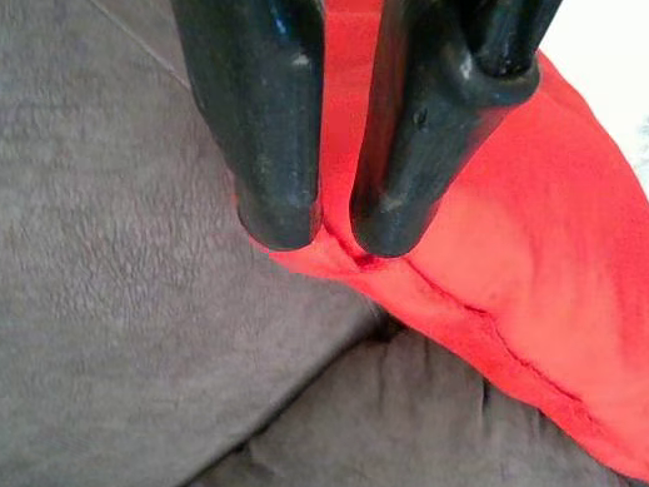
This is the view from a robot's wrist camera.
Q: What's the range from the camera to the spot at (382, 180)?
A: 77 millimeters
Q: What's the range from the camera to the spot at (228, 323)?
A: 264 millimeters
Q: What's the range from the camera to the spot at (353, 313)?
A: 297 millimeters
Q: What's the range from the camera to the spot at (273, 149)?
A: 65 millimeters
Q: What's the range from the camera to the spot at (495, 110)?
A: 61 millimeters
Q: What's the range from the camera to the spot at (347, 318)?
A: 295 millimeters
